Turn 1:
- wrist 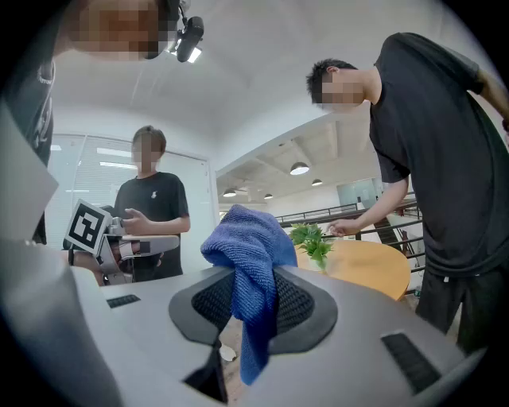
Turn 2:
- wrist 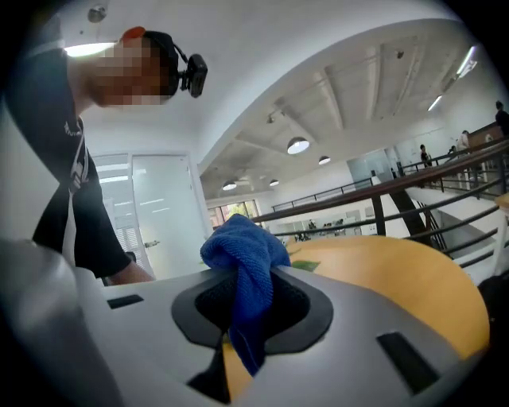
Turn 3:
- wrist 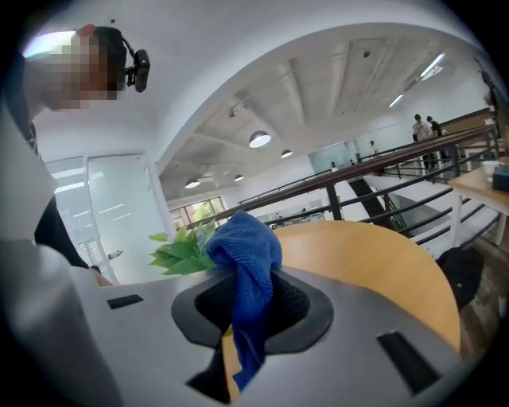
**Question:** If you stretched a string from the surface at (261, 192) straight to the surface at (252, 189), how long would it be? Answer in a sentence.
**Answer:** I'd say 69 centimetres.

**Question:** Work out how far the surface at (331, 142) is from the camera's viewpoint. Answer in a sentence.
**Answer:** It's 508 centimetres away.

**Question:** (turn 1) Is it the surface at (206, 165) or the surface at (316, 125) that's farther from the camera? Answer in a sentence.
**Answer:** The surface at (206, 165) is the more distant one.

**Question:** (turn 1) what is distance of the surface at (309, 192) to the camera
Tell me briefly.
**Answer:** Depth: 667 centimetres.

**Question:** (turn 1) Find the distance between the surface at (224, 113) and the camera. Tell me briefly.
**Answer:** Depth: 235 centimetres.

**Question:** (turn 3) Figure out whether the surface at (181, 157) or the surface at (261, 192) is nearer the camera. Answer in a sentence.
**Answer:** Pretty sure it's the surface at (181, 157).

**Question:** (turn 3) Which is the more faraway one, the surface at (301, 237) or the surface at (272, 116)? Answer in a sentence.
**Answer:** The surface at (272, 116) is farther.

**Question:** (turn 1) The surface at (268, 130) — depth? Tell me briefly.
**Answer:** About 163 centimetres.

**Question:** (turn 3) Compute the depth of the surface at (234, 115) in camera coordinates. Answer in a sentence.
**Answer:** The camera is 230 centimetres from the surface at (234, 115).

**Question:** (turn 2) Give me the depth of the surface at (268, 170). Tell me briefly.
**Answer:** About 667 centimetres from the camera.

